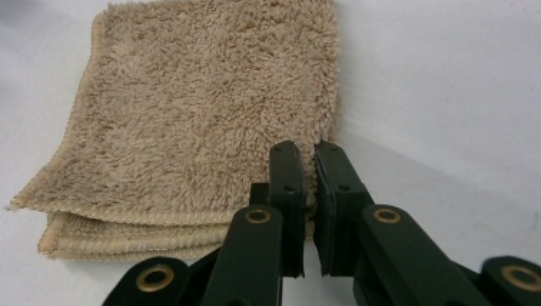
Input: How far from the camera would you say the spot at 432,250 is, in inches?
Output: about 2.2 in
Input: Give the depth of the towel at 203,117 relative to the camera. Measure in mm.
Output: about 119 mm
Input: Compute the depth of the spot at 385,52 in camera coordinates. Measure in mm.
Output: about 135 mm
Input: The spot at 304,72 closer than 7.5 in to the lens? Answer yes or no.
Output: yes
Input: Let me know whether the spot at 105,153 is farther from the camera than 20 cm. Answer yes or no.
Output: no
